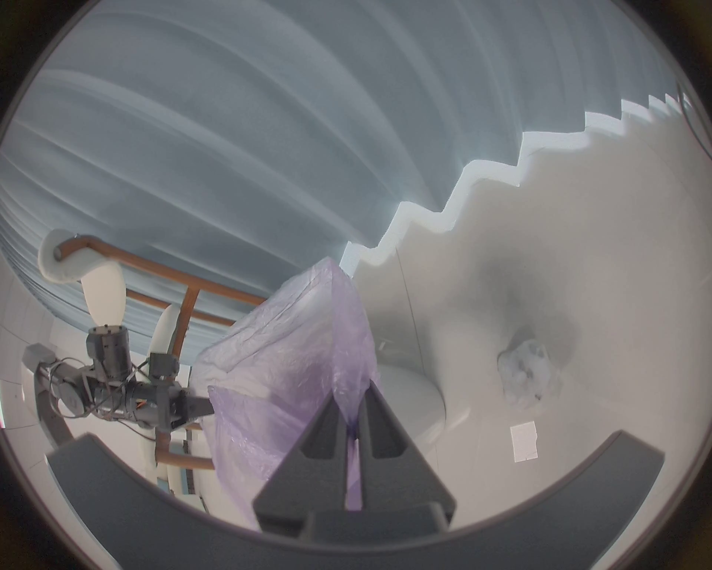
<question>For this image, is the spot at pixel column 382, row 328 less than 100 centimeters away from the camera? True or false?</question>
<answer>true</answer>
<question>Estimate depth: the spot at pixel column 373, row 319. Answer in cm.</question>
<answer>45.4</answer>
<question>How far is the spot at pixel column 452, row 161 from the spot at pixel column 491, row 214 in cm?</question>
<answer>14.6</answer>
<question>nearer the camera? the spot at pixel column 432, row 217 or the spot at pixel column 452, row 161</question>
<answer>spot at pixel column 452, row 161</answer>
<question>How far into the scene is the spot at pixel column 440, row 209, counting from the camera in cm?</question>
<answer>43.4</answer>
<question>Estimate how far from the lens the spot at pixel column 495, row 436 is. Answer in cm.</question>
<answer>21.5</answer>
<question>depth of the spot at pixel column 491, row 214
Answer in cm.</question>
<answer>35.0</answer>
